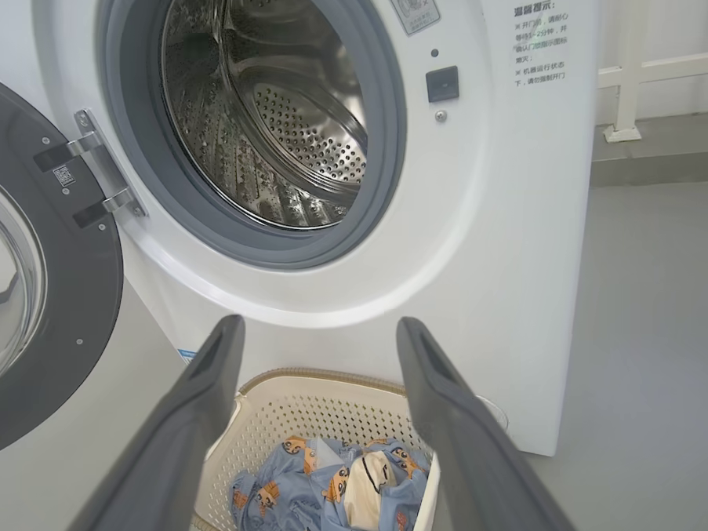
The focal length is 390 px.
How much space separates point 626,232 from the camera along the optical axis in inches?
32.41

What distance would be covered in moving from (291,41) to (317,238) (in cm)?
36.1

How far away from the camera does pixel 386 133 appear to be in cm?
31.0

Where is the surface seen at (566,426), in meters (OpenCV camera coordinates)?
(0.265, 0.203, 0.515)

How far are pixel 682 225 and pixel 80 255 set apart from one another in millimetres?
1029

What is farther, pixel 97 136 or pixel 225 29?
pixel 225 29

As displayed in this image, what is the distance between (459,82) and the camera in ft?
0.898

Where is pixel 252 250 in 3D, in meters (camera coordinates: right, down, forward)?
(-0.121, -0.018, 0.445)

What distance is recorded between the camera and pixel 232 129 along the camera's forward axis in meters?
0.579

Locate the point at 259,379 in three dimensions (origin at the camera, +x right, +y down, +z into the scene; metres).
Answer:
(-0.133, 0.159, 0.526)

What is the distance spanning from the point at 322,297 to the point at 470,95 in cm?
26.7

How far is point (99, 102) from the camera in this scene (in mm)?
382

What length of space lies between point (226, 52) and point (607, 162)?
0.827 metres

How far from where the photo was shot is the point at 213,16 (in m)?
0.534

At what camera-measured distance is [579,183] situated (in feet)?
0.894

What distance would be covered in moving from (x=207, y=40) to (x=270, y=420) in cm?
55.5

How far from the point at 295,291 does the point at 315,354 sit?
9.4 cm

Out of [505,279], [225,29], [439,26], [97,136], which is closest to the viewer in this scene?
[439,26]

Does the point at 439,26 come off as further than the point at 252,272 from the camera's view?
No

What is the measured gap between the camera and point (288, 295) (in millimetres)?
472

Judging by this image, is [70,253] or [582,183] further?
[70,253]

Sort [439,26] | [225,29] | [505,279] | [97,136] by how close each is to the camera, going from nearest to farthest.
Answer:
1. [439,26]
2. [505,279]
3. [97,136]
4. [225,29]

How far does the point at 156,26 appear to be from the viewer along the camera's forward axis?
1.184ft
